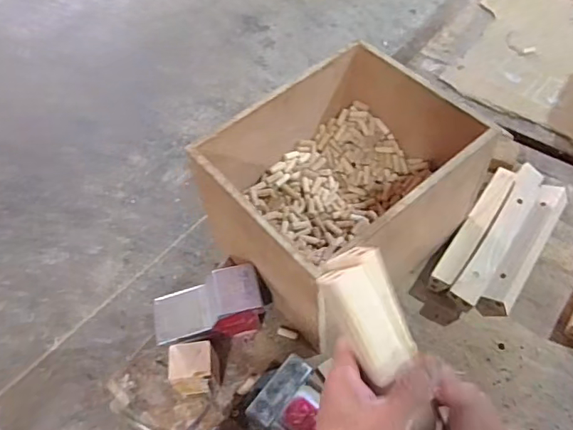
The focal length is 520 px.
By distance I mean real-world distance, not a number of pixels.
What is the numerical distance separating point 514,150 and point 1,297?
5.436 feet

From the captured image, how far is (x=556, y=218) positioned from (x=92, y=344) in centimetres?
138.2

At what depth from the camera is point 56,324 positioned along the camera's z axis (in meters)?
1.68

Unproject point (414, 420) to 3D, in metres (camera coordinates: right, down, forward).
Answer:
(0.112, 0.179, 0.450)

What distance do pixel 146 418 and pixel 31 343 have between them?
1.15 metres

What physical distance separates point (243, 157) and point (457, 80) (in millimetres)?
539

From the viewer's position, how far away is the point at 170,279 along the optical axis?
176.5cm

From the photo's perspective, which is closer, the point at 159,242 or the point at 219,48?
the point at 159,242

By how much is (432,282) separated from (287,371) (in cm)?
27.6

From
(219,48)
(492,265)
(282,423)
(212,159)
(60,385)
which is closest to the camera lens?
(282,423)

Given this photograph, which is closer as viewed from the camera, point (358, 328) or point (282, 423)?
point (358, 328)

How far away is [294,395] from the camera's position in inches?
24.43

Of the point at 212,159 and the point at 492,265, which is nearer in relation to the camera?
the point at 212,159

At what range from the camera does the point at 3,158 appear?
7.203 ft

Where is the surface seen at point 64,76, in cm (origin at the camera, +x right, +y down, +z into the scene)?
(-105.5, -65.8, 245.0)

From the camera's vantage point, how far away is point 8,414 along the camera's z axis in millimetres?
1514

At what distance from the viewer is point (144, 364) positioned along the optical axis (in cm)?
75.8

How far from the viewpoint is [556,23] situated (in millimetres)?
1129

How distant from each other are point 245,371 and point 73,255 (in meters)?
1.25

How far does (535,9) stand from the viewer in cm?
115.6

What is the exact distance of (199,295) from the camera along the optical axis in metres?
0.75

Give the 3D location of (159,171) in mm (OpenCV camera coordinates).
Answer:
(-502, -170, 2032)

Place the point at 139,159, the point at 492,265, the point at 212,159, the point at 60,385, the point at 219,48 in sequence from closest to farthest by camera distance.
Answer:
the point at 212,159
the point at 492,265
the point at 60,385
the point at 139,159
the point at 219,48
